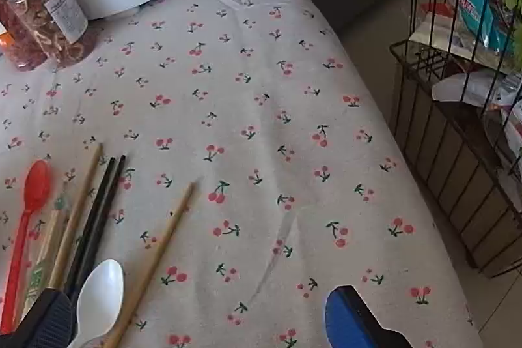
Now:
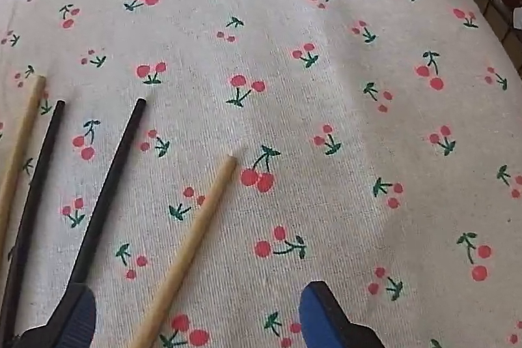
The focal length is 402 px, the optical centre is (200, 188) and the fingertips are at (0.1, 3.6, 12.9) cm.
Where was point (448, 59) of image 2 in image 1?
[332, 129]
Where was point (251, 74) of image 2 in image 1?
[217, 144]
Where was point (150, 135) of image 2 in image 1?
[162, 176]
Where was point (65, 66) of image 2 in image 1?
[114, 138]
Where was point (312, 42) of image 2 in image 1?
[252, 125]
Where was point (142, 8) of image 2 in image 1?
[160, 106]
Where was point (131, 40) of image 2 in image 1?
[153, 125]
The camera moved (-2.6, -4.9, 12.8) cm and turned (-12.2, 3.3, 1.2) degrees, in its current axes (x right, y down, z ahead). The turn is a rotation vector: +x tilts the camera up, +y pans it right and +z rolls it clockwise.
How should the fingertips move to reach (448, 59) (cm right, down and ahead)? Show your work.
Same point in image 1: (332, 129)
Lens distortion: too large to triangulate
Depth ≈ 14.2 cm
Right of the camera ≈ 10.6 cm
Down from the camera ≈ -5.5 cm
From the fingertips = (right, down, depth) - fingertips = (10.6, -5.5, 14.2) - (0.1, 3.6, 12.9) = (10.5, -9.1, 1.3) cm
Is that point where the fingertips would close? no
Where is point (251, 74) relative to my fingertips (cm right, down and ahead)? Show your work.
Same point in image 1: (217, 144)
Lens distortion: small
With the camera's turn undone = (217, 144) rotated by (12.2, -3.3, -1.2) degrees = (192, 54)
Shift in x = 192 - 251 = -59 px
Pixels from centre = 192 - 200 = -8 px
Depth = (focal length × move right - pixels from centre × move ahead) / shift = (402 × (-2.6) - (-8) × 12.8) / (-59) = (-1045.2 - (-102.4)) / (-59) = -942.8 / (-59) = 16.0 cm
Right of the camera = (x - centre x) × depth / focal length = (251 - 200) × 16.0 / 402 = 2.0 cm
Down from the camera = (y - centre y) × depth / focal length = (74 - 188) × 16.0 / 402 = -4.5 cm
From the fingertips = (right, down, depth) - fingertips = (2.0, -4.5, 16.0) - (0.1, 3.6, 12.9) = (1.9, -8.1, 3.1) cm
Is that point where the fingertips would close? no
